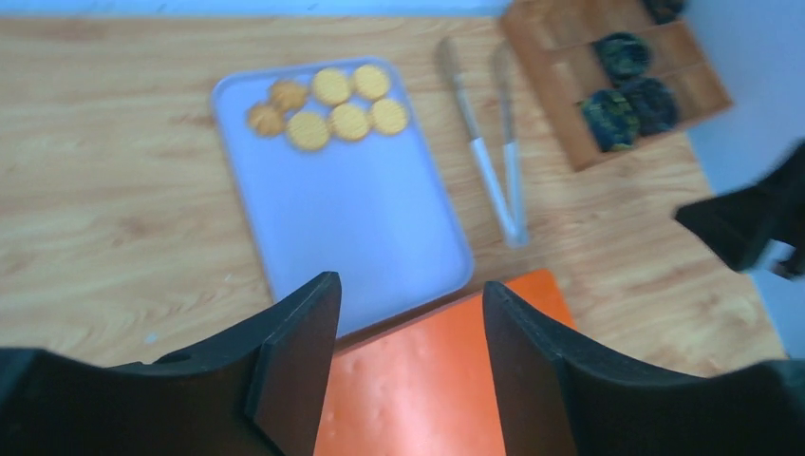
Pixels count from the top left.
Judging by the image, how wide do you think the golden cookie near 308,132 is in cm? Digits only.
4.6
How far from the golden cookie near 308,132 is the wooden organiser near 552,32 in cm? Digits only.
43.3
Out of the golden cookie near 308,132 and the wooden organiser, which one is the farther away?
wooden organiser
